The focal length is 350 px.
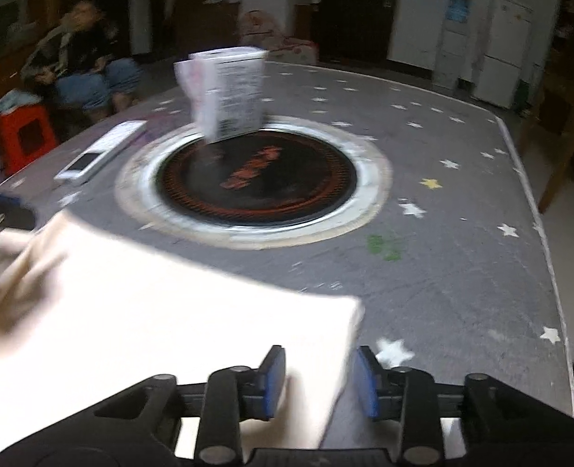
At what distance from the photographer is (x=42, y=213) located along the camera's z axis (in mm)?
317

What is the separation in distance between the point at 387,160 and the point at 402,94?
0.380 m

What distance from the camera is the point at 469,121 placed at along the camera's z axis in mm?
615

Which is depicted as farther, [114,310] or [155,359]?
[114,310]

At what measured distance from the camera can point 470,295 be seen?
246 millimetres

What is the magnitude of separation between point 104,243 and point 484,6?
4.758 meters

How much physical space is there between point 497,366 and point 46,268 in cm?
35.6

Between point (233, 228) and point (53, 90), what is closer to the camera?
point (233, 228)

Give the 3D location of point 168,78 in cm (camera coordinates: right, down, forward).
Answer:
(-128.4, -167.5, 333.8)

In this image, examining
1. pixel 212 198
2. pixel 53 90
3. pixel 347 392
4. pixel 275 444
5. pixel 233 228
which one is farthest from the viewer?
pixel 53 90

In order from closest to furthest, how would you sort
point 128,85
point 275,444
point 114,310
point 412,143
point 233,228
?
point 275,444 < point 114,310 < point 233,228 < point 412,143 < point 128,85

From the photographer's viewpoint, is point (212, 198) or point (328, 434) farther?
point (212, 198)

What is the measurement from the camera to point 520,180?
0.428 m

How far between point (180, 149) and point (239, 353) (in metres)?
0.317

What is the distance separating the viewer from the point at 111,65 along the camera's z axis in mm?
1608

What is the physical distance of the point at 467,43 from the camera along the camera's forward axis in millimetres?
3439

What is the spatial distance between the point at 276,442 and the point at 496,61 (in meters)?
4.417

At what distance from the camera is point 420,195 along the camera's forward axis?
0.360 meters

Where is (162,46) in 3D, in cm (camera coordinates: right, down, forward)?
(-151.0, -224.7, 352.9)

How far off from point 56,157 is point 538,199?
235.0 cm

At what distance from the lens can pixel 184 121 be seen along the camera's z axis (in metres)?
0.507

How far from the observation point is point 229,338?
0.201 m

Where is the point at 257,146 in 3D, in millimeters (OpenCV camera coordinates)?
(-39, -114, 443)
